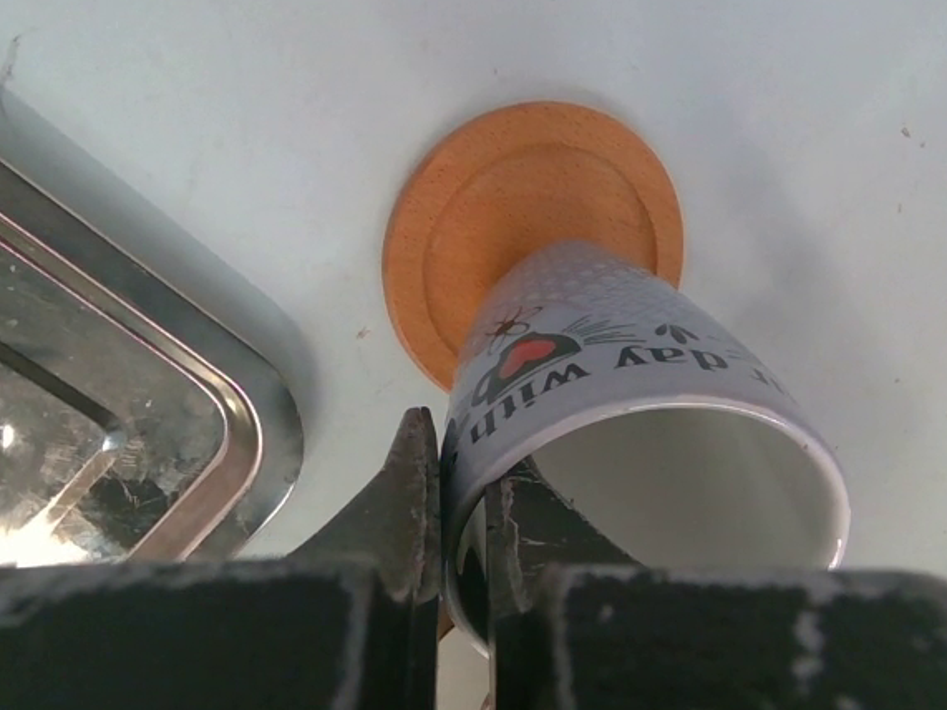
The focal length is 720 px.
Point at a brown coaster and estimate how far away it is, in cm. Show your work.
Pixel: (543, 176)
Edges: (384, 288), (660, 162)
Size in the image = √((660 - 384)² + (288 - 162)²) = 303 px
True size ≈ 8.7 cm
Distance from the camera = focal length × true size / size in the image = 720 × 8.7 / 303 = 20.7 cm
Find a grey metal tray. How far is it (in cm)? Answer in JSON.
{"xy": [30, 420], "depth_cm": 18.6}
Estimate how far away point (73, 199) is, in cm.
17.1
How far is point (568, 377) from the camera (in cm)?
11.0
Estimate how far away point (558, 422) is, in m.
0.102
